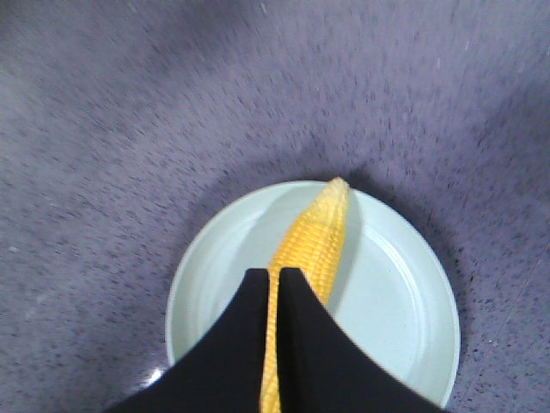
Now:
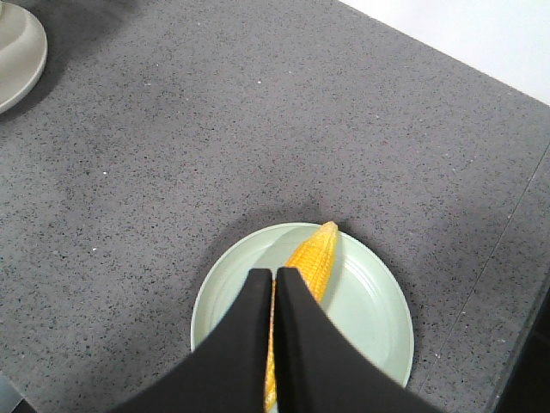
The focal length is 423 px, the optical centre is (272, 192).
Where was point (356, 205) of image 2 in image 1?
[377, 141]
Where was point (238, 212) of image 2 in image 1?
[218, 168]
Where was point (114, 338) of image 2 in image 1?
[86, 344]
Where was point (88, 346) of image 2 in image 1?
[57, 354]
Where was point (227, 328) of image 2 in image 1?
on the gripper
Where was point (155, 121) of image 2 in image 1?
[96, 50]
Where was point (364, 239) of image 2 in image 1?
[390, 192]
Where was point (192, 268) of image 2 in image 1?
[166, 249]
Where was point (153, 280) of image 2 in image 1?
[122, 270]
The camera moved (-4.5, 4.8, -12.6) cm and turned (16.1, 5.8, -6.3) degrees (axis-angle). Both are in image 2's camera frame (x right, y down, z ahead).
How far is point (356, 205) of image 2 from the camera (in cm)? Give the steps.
In image 1: (377, 141)
Lens distortion: small
Without the rotation = (377, 141) rotated by (-16.1, -5.8, 6.3) degrees = (331, 270)
Disparity in y = 270 - 205 = 65 px
Pixels from centre = 270 - 192 = 78 px
Depth = (focal length * move down - pixels from centre * move ahead) / disparity = (423 * 4.8 - 78 * (-12.6)) / 65 = (2030.4 - (-982.8)) / 65 = 3013.2 / 65 = 46.4 cm
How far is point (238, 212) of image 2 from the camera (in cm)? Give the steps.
In image 1: (218, 168)
Lens distortion: small
Without the rotation = (218, 168) rotated by (-16.1, -5.8, 6.3) degrees = (168, 280)
Disparity in x = 168 - 238 = -70 px
Pixels from centre = 168 - 272 = -104 px
Depth = (focal length * move right - pixels from centre * move ahead) / disparity = (423 * (-4.5) - (-104) * (-12.6)) / (-70) = (-1903.5 - 1310.4) / (-70) = -3213.9 / (-70) = 45.9 cm
